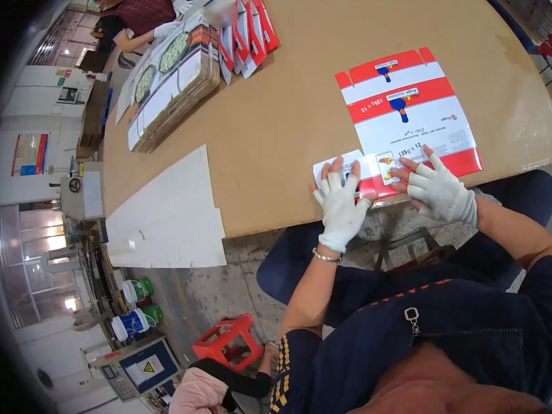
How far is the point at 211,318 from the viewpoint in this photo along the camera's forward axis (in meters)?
1.882

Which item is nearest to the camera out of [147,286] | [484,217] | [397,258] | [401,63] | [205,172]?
[484,217]

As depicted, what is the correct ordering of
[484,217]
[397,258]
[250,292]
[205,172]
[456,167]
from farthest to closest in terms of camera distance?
[250,292] > [397,258] > [205,172] > [456,167] > [484,217]

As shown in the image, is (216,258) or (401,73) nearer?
(401,73)

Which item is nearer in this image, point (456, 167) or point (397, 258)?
point (456, 167)

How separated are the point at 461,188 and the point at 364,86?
0.282 metres

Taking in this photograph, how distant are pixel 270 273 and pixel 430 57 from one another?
644mm

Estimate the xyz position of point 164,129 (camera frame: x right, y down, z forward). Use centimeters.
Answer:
(-42.6, -28.3, 67.8)

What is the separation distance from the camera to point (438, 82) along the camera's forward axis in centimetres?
27.9

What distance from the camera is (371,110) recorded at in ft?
1.198

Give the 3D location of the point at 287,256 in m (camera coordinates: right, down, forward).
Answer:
(0.028, 0.132, 0.556)

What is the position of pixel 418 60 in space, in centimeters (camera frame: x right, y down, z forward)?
(28.8, -32.0, 29.5)

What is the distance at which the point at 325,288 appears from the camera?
0.353m

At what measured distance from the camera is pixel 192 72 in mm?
489

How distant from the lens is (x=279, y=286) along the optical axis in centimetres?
48.0

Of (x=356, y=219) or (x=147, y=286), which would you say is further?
(x=147, y=286)

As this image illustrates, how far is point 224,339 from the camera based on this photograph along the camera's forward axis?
4.245 ft

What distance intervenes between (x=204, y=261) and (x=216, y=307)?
1415 millimetres

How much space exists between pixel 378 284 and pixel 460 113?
406 millimetres

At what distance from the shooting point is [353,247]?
1.095 metres

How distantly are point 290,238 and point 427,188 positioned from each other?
420 mm

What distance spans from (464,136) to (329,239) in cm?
33.1

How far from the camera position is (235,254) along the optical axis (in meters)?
1.597
